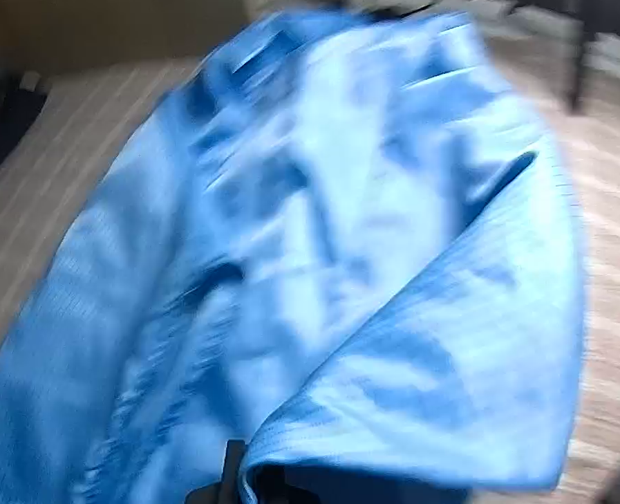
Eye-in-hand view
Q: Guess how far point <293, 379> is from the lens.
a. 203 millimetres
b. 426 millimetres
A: a.
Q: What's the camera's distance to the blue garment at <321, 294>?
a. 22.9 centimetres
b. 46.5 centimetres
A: a.
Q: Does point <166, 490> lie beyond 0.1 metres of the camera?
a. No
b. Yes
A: b.
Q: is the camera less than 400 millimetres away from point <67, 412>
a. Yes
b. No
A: a.
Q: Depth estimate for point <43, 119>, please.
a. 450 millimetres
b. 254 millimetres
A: a.
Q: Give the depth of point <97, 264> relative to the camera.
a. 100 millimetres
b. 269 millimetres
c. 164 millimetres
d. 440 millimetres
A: b.
